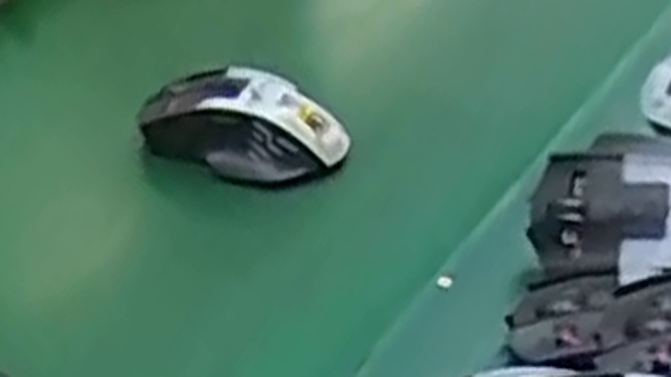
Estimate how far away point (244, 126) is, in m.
0.682
